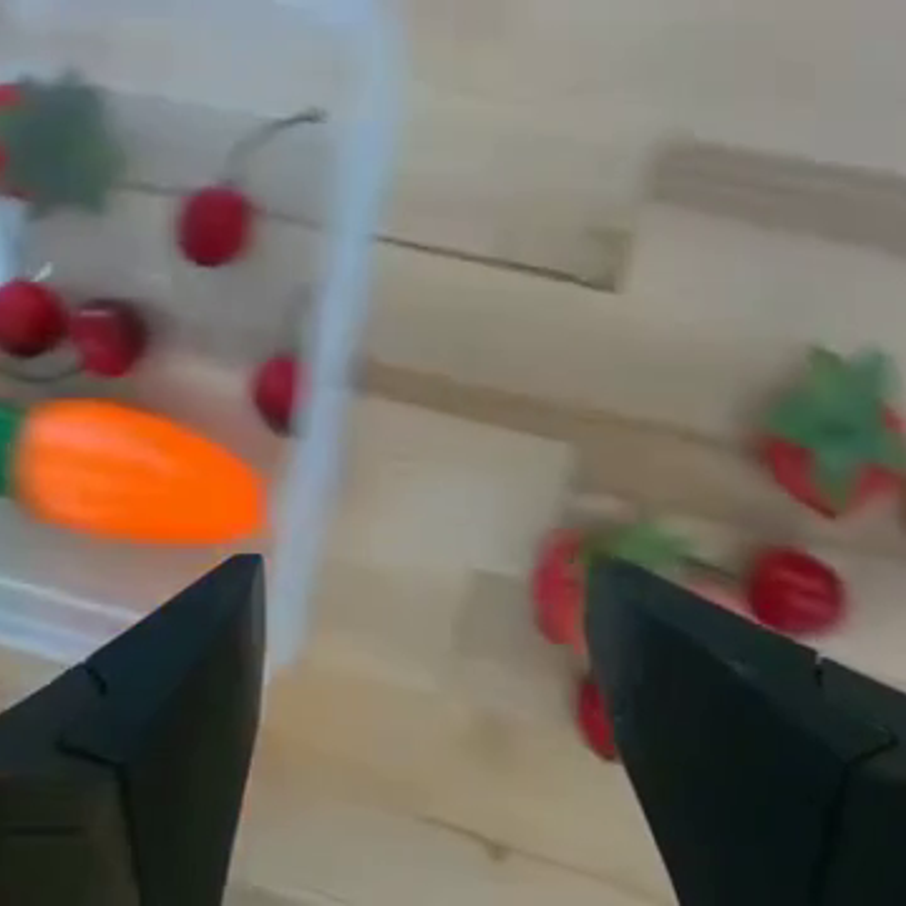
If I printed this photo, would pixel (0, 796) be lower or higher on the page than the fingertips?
lower
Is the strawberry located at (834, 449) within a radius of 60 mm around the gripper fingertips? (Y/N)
N
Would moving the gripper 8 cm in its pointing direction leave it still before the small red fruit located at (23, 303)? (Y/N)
Y
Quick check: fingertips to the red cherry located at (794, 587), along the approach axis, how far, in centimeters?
9.3
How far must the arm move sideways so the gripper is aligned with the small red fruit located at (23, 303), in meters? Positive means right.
-0.111
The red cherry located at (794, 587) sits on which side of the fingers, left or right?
right
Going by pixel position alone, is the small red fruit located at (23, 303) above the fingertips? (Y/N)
Y
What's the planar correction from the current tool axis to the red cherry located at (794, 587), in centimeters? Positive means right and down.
(10.1, 5.3)
